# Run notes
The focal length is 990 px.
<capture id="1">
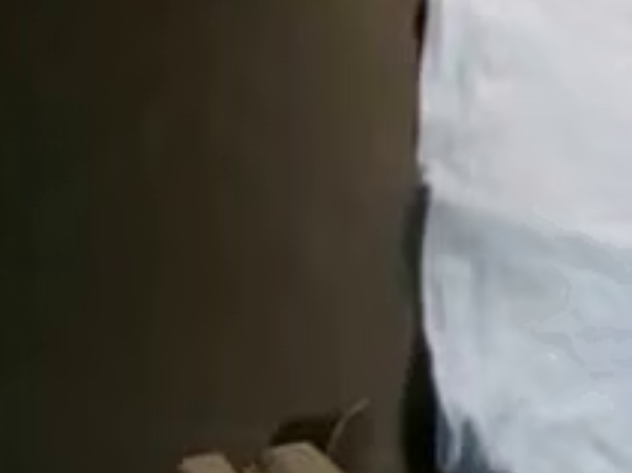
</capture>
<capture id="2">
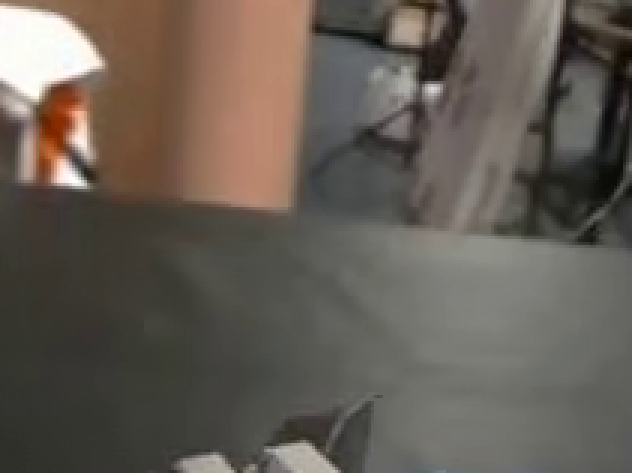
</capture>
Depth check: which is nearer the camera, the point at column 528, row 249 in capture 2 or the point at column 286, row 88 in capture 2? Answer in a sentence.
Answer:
Pretty sure it's the point at column 528, row 249 in capture 2.
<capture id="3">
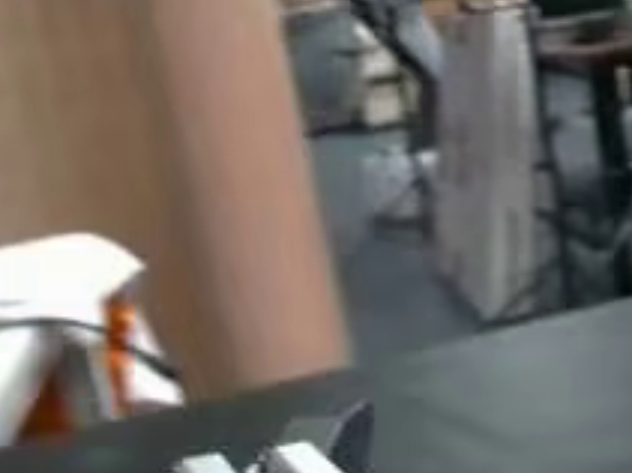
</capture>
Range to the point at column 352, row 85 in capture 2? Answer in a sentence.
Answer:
Its depth is about 4.81 m.
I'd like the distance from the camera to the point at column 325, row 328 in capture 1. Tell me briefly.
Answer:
Roughly 0.34 m from the viewpoint.
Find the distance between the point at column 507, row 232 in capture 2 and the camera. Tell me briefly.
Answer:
Approximately 2.62 m.
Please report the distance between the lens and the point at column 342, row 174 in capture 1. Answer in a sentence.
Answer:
I'd estimate 0.39 m.
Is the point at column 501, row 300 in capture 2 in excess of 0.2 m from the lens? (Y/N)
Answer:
Y
